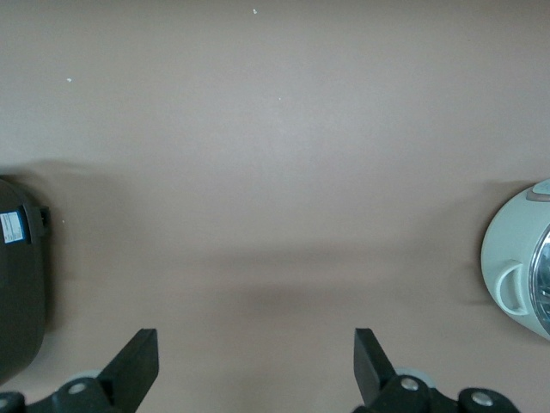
The camera's distance to point (140, 40) comes out to 0.545 m.
The actual distance between point (140, 40) and the pot at (519, 270) is close to 0.666 m.
The camera sees point (285, 288) at a depth of 0.583 m.
Measured from the camera, the pot at (519, 270) is 0.441 m away.
Looking through the camera, point (49, 345) is about 0.620 m away.
